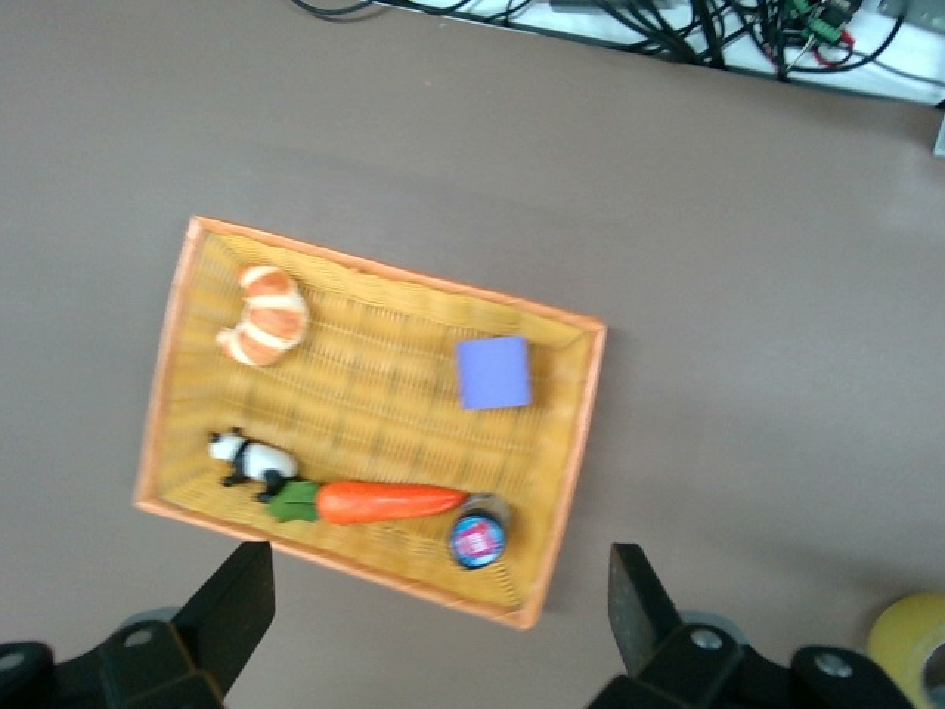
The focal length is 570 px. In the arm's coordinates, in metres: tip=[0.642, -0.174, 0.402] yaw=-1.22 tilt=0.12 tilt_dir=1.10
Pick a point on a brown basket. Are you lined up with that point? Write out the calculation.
Brown basket: pixel (359, 402)
Where the gripper would land: (502, 424)
Gap right in the image ≈ -0.145 m
Gap up in the image ≈ 0.023 m
Image right, in the arm's axes = (cos(yaw), sin(yaw)) = (cos(-1.22), sin(-1.22)) = (0.344, -0.939)
Image up, in the arm's axes = (-sin(yaw), cos(yaw)) = (0.939, 0.344)
Move = gap right * image right + gap up * image up = -0.145 * (0.344, -0.939) + 0.023 * (0.939, 0.344) = (-0.028, 0.144) m
Target = tip + move = (0.642, -0.174) + (-0.028, 0.144) = (0.614, -0.030) m
Length of the move = sqrt((-0.028)^2 + 0.144^2) = 0.147 m
Lined up (within 0.02 m)? 0.147 >= 0.02, so no
